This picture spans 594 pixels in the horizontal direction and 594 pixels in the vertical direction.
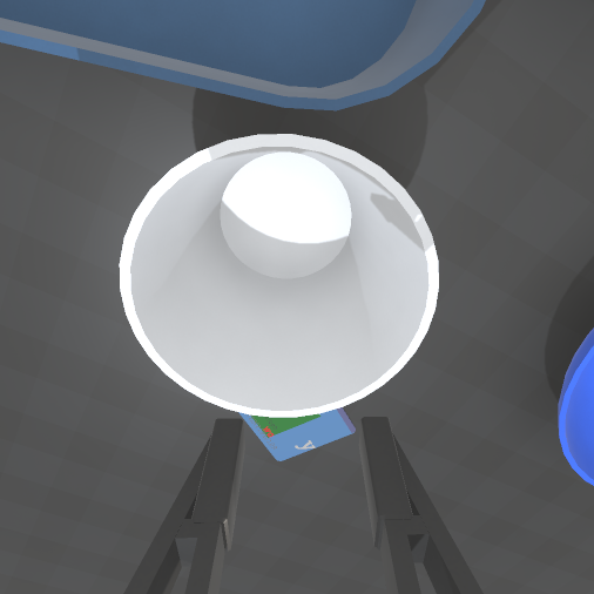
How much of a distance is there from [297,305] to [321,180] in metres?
0.055

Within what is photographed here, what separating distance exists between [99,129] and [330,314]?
121 mm

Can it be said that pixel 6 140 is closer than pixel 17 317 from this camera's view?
Yes

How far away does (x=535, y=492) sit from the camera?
0.934 feet

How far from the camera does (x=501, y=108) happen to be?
171 mm

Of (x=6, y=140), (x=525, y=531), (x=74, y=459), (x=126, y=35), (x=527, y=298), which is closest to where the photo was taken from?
(x=126, y=35)

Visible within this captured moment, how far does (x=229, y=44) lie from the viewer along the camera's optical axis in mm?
158

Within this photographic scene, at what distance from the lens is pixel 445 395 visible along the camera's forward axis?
24.4 centimetres

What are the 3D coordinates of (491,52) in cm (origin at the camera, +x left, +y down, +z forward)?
(-7.5, -9.5, 16.2)

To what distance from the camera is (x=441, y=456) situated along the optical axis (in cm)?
26.7

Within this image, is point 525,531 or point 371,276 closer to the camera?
point 371,276

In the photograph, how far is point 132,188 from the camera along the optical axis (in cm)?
18.7

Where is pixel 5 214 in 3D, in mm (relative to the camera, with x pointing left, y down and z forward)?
(129, -37, 192)

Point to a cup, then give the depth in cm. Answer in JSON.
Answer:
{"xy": [278, 275], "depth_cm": 20.2}

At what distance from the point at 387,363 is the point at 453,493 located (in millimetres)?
197

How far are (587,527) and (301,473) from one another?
0.215 metres

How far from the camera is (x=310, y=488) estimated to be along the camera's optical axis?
28.1 centimetres

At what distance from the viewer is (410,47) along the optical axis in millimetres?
126
